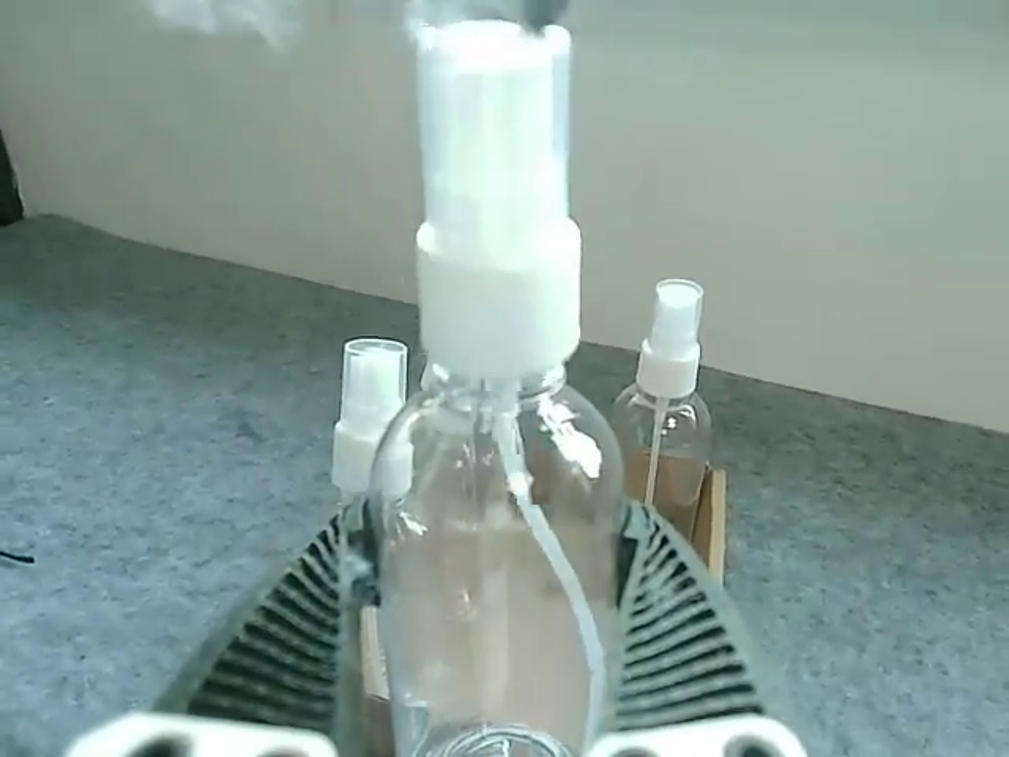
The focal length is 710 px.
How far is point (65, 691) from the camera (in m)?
0.265
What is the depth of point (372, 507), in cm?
11.3
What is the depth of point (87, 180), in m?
0.638
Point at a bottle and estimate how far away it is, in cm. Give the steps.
Position in the image: (659, 418)
Edges: (613, 413), (707, 407)
Size in the image = √((707 − 613)² + (413 − 407)²) = 94 px
Actual size ≈ 3.8 cm
Depth = focal length × actual size ÷ size in the image = 710 × 3.8 ÷ 94 = 28.7 cm
